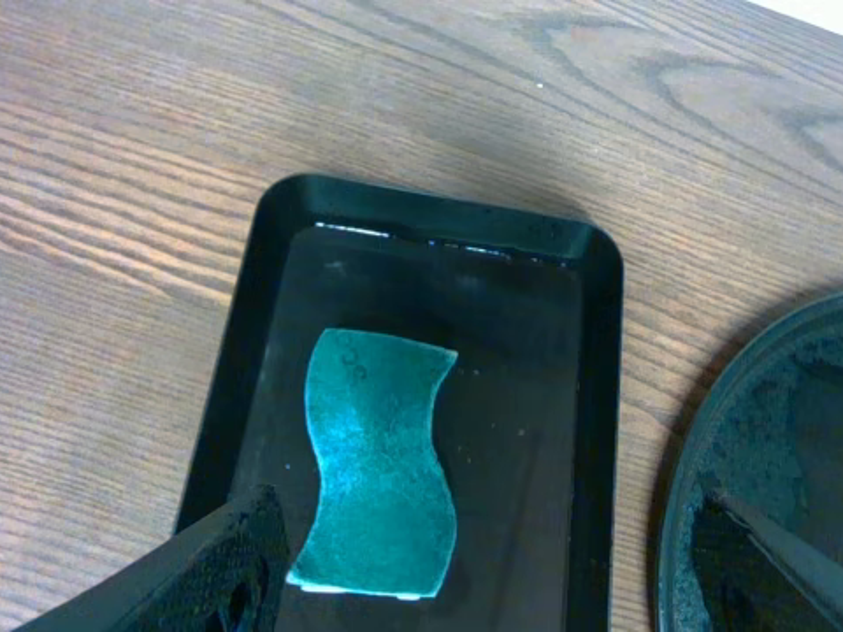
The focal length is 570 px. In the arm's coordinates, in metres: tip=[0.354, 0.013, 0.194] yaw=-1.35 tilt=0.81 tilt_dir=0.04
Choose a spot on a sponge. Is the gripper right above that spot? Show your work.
Sponge: pixel (378, 545)
Going straight down, the gripper lands at: (418, 515)
Error right in the image ~ -0.016 m
Error up in the image ~ -0.012 m
Image right, in the arm's axes = (cos(yaw), sin(yaw)) = (cos(-1.35), sin(-1.35)) = (0.219, -0.976)
Image up, in the arm's axes = (-sin(yaw), cos(yaw)) = (0.976, 0.219)
Move = error right * image right + error up * image up = -0.016 * (0.219, -0.976) + (-0.012) * (0.976, 0.219) = (-0.015, 0.013) m
Target = tip + move = (0.354, 0.013) + (-0.015, 0.013) = (0.339, 0.026) m
Length of the move = sqrt((-0.015)**2 + 0.013**2) = 0.01985 m
Lined up (within 0.02 m)? 0.01985 < 0.02, so yes
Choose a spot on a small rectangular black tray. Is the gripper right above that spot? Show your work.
Small rectangular black tray: pixel (489, 281)
Going straight down, the gripper lands at: (418, 515)
Error right in the image ~ 0.036 m
Error up in the image ~ 0.126 m
Image right, in the arm's axes = (cos(yaw), sin(yaw)) = (cos(-1.35), sin(-1.35)) = (0.219, -0.976)
Image up, in the arm's axes = (-sin(yaw), cos(yaw)) = (0.976, 0.219)
Move = error right * image right + error up * image up = 0.036 * (0.219, -0.976) + 0.126 * (0.976, 0.219) = (0.131, -0.008) m
Target = tip + move = (0.354, 0.013) + (0.131, -0.008) = (0.485, 0.005) m
Length of the move = sqrt(0.131**2 + (-0.008)**2) = 0.131 m
Lined up (within 0.02 m)? 0.131 >= 0.02, so no
